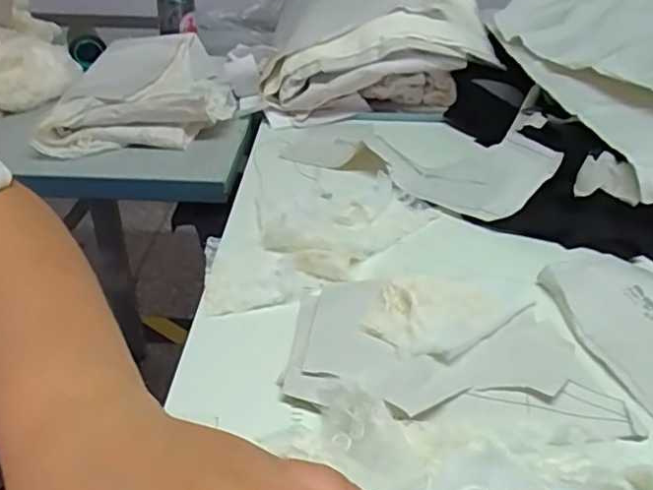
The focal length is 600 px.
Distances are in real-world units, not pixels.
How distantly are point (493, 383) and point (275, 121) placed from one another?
1.583ft

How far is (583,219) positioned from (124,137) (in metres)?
0.47

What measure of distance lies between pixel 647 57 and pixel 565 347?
44.3 centimetres

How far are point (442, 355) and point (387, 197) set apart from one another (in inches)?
9.71

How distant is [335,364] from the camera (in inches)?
14.60

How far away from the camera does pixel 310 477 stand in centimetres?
17.9

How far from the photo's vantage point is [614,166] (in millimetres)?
528

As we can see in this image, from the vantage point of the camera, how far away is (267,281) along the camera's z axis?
46.3 cm

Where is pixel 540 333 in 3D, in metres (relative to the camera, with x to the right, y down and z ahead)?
(0.142, 0.059, 0.403)

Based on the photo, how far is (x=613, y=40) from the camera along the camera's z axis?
72.3 cm

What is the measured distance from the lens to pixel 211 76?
0.79 meters

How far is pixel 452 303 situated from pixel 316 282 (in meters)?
0.11

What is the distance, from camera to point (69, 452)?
0.18 meters

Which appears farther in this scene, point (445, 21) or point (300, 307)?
point (445, 21)

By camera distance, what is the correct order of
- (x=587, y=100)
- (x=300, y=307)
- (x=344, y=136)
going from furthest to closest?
(x=344, y=136) > (x=587, y=100) > (x=300, y=307)

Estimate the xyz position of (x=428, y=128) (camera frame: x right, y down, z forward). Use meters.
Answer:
(0.127, -0.145, 0.748)

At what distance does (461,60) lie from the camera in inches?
29.14

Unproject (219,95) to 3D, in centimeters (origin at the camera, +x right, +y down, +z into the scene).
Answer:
(-13.1, -18.2, 73.5)

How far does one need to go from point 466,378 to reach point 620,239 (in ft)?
0.76

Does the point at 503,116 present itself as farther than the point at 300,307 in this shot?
Yes

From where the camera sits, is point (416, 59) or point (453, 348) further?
point (416, 59)

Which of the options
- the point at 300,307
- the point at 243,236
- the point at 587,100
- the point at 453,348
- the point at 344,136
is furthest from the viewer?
the point at 344,136

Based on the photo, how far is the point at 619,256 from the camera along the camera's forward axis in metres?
0.50
